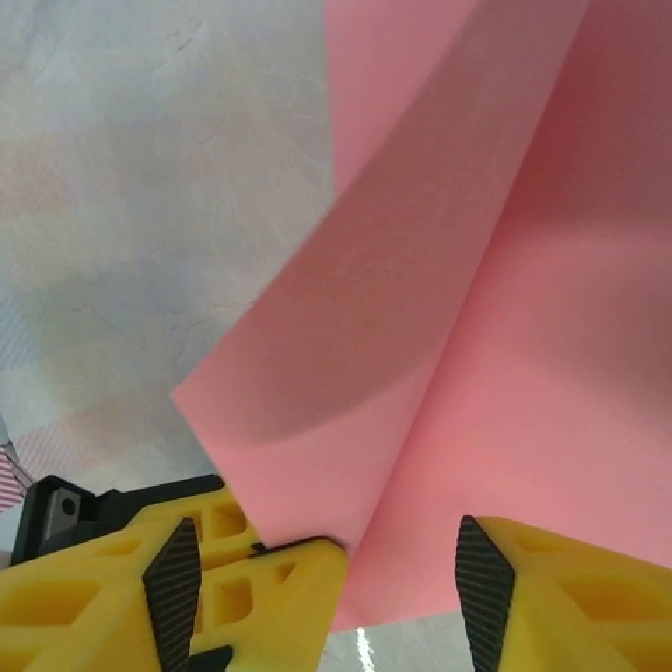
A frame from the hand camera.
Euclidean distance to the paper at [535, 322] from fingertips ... 0.06 m.
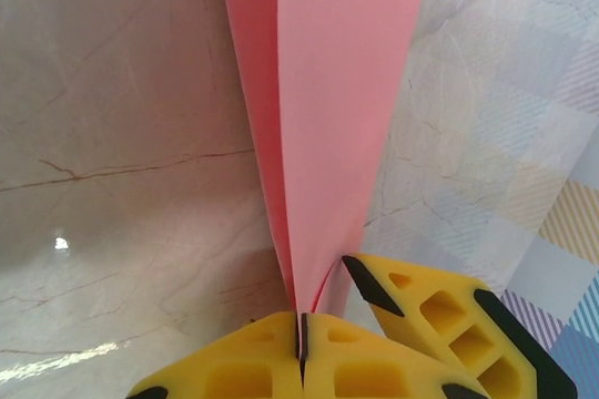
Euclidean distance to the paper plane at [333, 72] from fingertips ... 0.07 m.
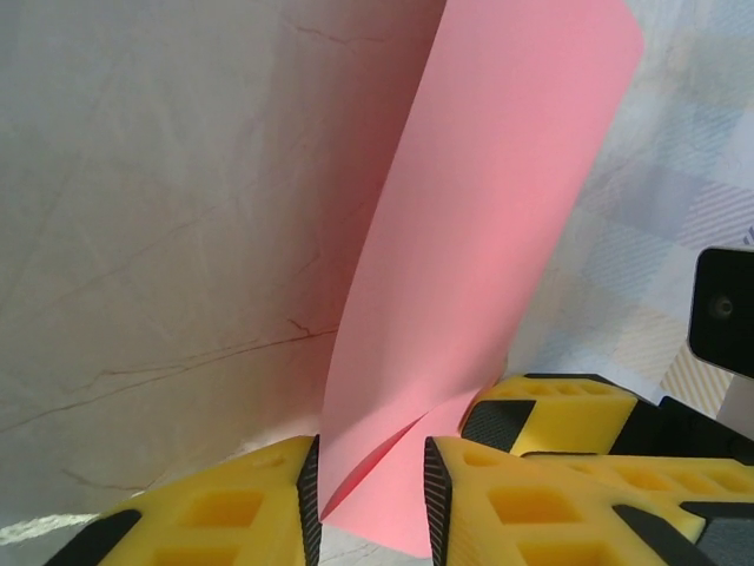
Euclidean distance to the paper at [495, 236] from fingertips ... 0.06 m.
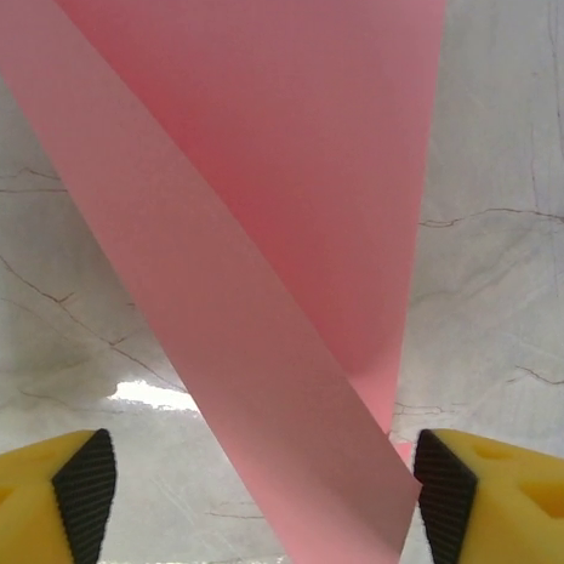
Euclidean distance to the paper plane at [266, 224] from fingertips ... 0.05 m.
